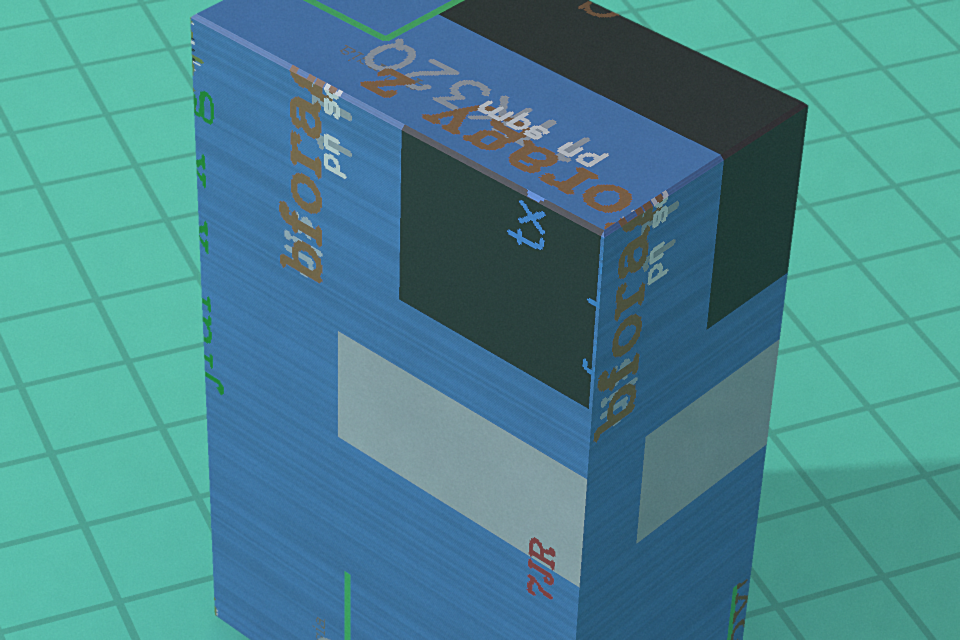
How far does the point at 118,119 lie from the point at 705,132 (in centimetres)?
30.8

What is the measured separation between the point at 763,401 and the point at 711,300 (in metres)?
0.041

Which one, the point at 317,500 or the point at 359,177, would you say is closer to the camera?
the point at 359,177

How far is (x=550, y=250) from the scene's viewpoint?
0.453 meters

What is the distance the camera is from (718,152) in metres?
0.462

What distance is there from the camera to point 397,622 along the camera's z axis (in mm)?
537

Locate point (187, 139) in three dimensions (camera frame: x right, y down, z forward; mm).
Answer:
(-80, -49, 735)

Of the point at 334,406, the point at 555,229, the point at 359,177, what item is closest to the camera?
the point at 555,229

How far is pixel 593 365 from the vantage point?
459 mm

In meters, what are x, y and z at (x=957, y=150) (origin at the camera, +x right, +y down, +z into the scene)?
(0.132, -0.047, 0.742)

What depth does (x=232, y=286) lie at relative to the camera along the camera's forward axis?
0.524 meters

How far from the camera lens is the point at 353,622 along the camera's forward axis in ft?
1.799

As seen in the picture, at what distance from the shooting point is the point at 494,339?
18.69 inches

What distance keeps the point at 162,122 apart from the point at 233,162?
9.48 inches

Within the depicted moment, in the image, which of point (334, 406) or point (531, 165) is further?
point (334, 406)

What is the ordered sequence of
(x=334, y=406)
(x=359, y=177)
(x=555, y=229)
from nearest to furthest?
(x=555, y=229) < (x=359, y=177) < (x=334, y=406)

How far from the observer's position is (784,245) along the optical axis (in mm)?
493

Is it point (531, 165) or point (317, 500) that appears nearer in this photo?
point (531, 165)

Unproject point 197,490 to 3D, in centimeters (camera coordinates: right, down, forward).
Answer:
(-6.5, 3.9, 62.0)

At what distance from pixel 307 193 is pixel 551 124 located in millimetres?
52

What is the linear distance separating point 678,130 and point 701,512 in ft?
0.279

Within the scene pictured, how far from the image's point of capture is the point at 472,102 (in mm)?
473
